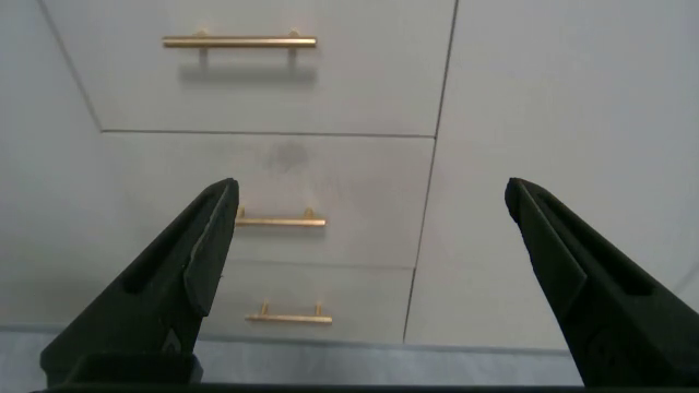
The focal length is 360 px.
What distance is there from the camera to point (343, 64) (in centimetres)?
38.8

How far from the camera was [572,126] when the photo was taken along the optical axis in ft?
1.43

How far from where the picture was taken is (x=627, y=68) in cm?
39.0

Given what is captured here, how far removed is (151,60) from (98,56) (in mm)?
56

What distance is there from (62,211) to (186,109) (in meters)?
0.29

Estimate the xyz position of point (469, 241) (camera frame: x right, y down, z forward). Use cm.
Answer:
(19.1, 7.2, 55.8)

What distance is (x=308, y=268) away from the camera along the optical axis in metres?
0.59

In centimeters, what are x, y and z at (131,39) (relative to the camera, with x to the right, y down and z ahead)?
(-22.6, -16.4, 37.1)

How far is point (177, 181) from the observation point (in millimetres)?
485

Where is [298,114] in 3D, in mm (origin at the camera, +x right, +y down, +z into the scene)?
(-58, -98, 423)

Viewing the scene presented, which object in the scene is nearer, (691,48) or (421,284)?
(691,48)

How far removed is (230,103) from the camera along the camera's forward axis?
41.4 cm

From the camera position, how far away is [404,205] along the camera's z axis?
0.51m

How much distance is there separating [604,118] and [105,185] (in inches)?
25.91

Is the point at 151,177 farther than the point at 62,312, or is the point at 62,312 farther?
the point at 62,312

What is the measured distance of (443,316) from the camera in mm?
683

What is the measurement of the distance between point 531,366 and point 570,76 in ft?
2.09

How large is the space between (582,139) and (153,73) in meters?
0.52

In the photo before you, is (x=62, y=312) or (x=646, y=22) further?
(x=62, y=312)

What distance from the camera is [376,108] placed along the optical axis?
0.42m

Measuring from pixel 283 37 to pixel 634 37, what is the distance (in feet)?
1.20
